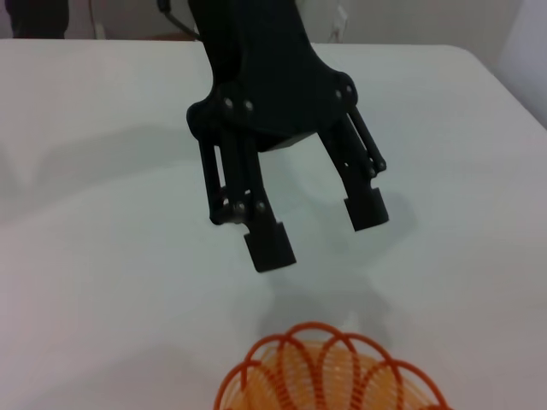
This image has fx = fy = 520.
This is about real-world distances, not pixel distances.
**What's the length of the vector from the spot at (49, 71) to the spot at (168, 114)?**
about 11.9cm

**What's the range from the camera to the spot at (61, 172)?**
about 38.6cm

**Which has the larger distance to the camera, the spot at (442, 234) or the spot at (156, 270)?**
the spot at (442, 234)

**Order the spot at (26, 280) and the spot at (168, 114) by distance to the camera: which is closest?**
the spot at (26, 280)

